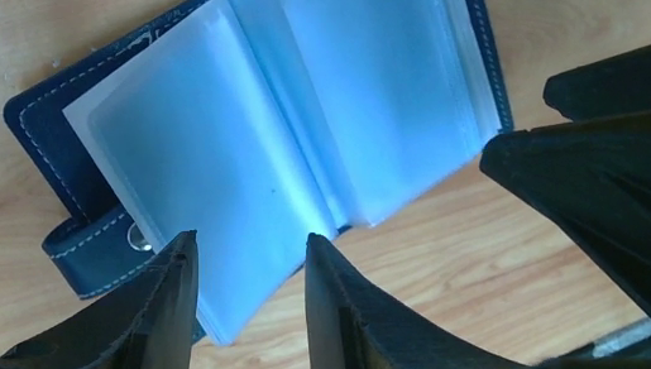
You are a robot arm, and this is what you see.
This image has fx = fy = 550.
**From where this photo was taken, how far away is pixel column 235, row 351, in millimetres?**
218

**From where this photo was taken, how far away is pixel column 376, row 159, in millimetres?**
195

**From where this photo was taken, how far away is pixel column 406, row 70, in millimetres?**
189

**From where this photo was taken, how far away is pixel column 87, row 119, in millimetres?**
129

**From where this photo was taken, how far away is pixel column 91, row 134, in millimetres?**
130

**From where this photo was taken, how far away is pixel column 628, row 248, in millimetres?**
156

